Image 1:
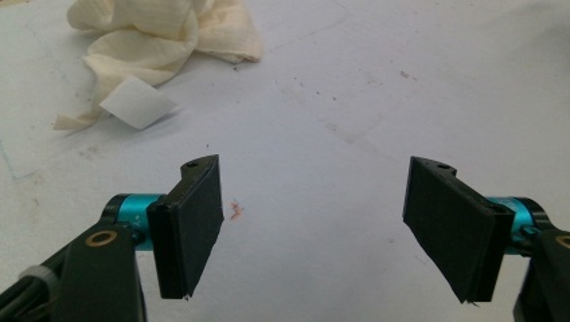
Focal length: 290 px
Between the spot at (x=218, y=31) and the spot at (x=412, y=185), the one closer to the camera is the spot at (x=412, y=185).
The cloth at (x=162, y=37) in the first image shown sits nine inches from the camera.
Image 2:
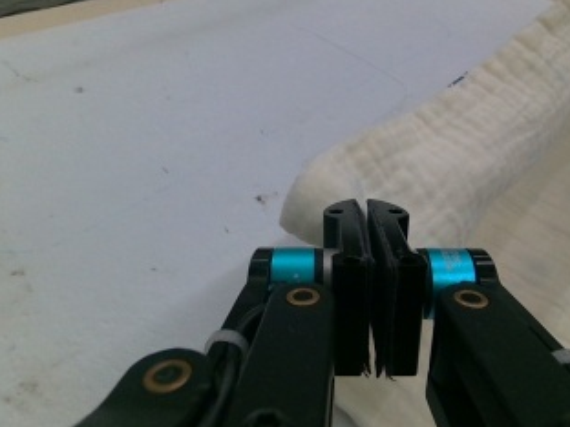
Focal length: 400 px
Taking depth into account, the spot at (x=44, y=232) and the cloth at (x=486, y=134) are nine inches apart.
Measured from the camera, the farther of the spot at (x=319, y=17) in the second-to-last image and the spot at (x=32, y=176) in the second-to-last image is the spot at (x=319, y=17) in the second-to-last image.
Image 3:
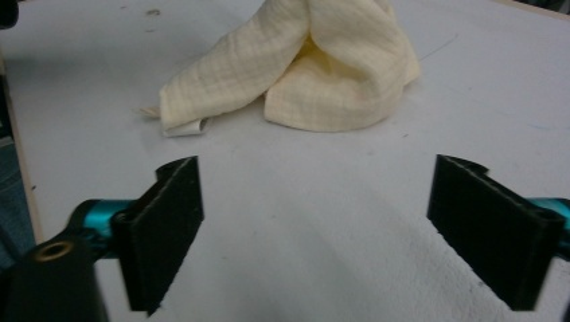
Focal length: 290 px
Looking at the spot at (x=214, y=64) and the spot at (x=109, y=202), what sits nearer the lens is the spot at (x=109, y=202).
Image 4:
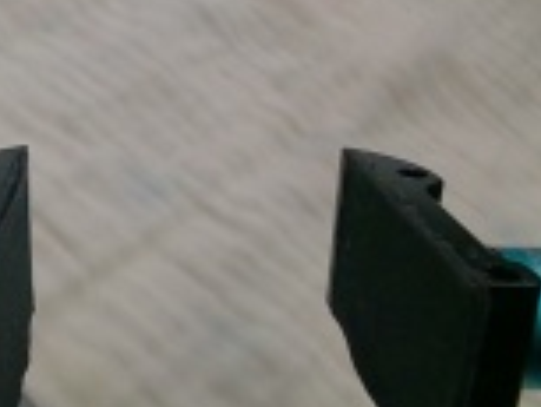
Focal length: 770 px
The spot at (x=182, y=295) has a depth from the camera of seven inches.
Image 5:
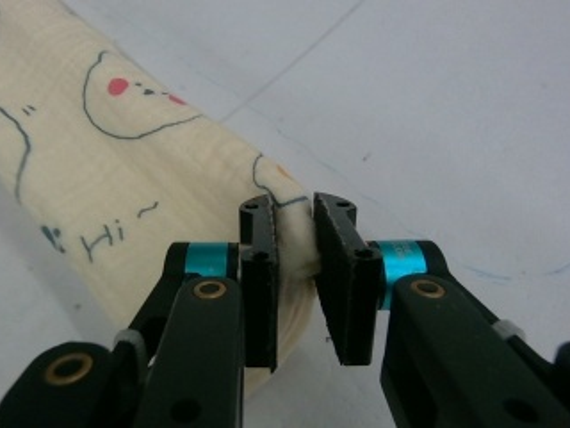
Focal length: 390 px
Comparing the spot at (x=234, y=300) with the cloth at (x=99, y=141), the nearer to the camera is the spot at (x=234, y=300).
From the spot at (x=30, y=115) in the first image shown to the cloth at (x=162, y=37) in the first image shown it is four inches.
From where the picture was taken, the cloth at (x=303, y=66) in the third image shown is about nine inches away.
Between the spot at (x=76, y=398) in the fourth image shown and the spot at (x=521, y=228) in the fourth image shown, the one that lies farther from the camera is the spot at (x=521, y=228) in the fourth image shown.
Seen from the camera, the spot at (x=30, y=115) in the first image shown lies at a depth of eight inches.
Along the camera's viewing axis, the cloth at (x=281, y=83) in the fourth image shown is nine inches out.
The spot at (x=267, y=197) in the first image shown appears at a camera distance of seven inches.
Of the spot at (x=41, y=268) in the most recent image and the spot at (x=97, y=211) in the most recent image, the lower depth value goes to the spot at (x=97, y=211) in the most recent image.
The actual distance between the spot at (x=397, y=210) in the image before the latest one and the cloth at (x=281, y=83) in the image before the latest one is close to six inches.
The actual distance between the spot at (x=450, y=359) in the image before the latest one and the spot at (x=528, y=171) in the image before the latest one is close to seven inches.
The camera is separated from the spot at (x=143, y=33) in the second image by thirteen inches.
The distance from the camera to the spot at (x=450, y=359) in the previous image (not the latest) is three inches.
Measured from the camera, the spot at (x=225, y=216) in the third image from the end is seven inches away.
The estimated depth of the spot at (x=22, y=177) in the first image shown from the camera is seven inches.
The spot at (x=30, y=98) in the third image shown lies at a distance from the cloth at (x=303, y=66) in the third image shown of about ten inches.
